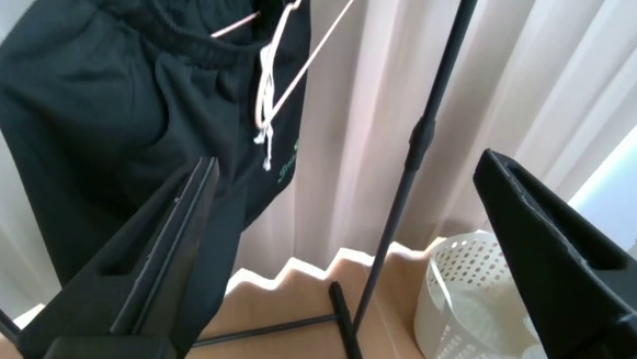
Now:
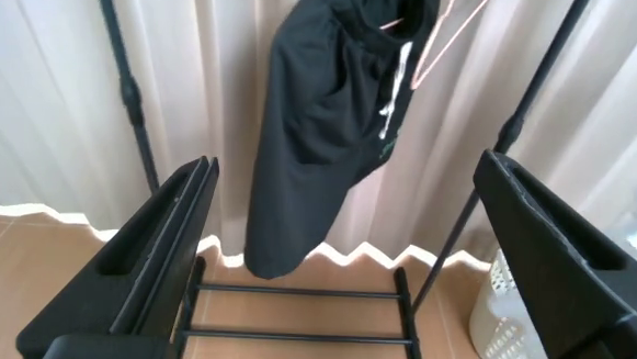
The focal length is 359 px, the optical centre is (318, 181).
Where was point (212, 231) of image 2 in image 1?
hidden
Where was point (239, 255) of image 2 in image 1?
hidden
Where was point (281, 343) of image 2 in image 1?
out of view
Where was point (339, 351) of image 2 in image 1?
out of view
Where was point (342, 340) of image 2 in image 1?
out of view
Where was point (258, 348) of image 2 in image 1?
out of view
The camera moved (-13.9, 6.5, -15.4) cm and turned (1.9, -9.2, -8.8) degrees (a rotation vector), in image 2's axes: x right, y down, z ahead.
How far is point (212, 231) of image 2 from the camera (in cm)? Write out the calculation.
Match in image 1: hidden, so can't triangulate
Depth ≈ 132.0 cm
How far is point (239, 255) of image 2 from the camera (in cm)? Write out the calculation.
Match in image 1: hidden, so can't triangulate
Depth ≈ 137.6 cm
